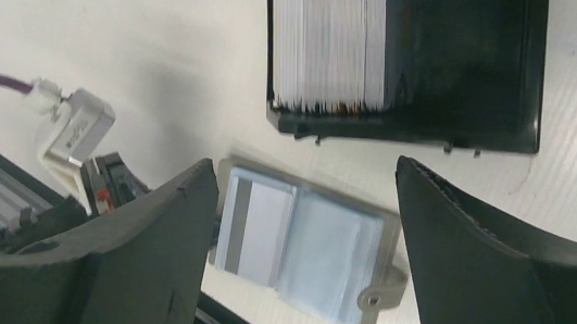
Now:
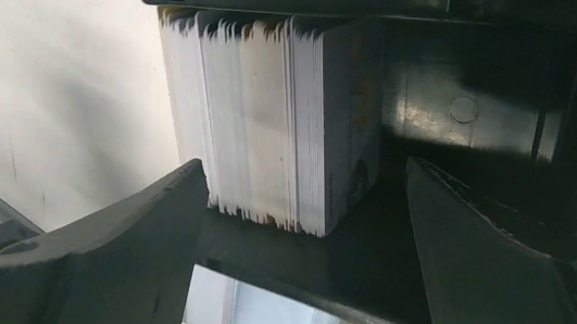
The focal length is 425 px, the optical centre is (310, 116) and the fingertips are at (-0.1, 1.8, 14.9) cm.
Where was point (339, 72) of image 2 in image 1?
out of view
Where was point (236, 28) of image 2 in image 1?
out of view
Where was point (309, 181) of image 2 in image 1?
[373, 68]
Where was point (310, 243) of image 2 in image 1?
[372, 115]
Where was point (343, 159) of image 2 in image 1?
[394, 62]
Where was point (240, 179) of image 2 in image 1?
[320, 80]
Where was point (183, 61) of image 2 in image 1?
[288, 0]
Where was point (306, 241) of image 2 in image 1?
[369, 114]
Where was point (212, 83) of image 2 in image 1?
[308, 11]
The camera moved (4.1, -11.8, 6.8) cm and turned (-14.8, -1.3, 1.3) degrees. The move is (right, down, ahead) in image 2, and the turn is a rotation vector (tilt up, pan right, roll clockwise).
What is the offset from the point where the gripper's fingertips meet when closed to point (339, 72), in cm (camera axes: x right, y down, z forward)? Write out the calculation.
Same point in image 1: out of view, so can't triangulate
Depth by eye: about 15.6 cm
Right of the camera = (x - centre x) * depth / focal length = (339 - 310) * 15.6 / 425 = 1.1 cm
Down from the camera = (y - centre y) * depth / focal length = (72 - 116) * 15.6 / 425 = -1.6 cm
From the fingertips = (right, down, depth) - fingertips = (1.1, -1.6, 15.6) - (-0.1, 1.8, 14.9) = (1.2, -3.4, 0.7) cm
If I closed now, would that point be between the fingertips? no
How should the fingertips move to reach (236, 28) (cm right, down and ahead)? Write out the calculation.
Same point in image 1: out of view, so can't triangulate
Depth by eye: about 15.8 cm
Right of the camera = (x - centre x) * depth / focal length = (236 - 310) * 15.8 / 425 = -2.8 cm
Down from the camera = (y - centre y) * depth / focal length = (28 - 116) * 15.8 / 425 = -3.3 cm
From the fingertips = (right, down, depth) - fingertips = (-2.8, -3.3, 15.8) - (-0.1, 1.8, 14.9) = (-2.7, -5.1, 0.9) cm
If I closed now, would that point be between the fingertips? no
